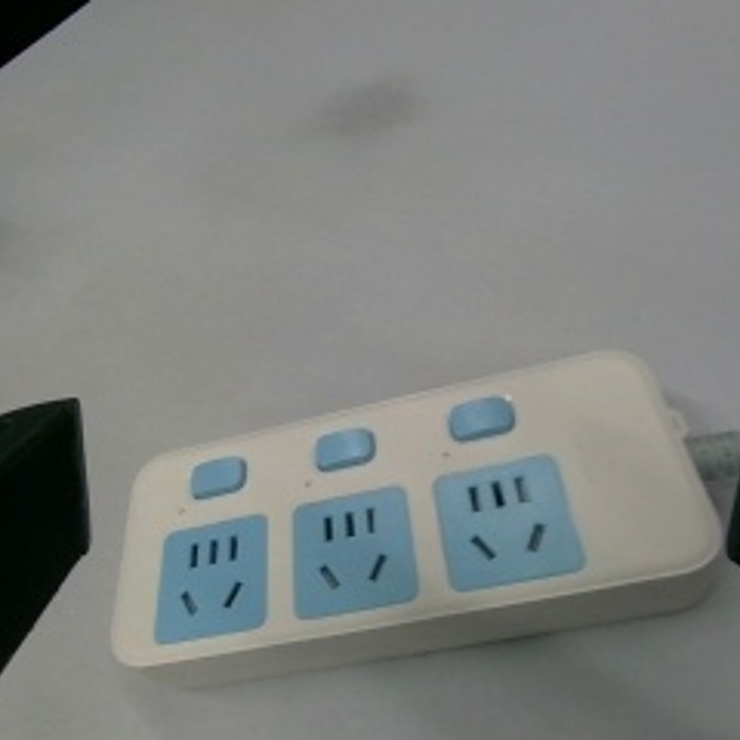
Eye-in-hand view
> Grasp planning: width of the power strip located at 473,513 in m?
0.071 m
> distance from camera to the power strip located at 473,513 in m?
0.178 m
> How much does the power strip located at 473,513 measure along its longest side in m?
0.163 m
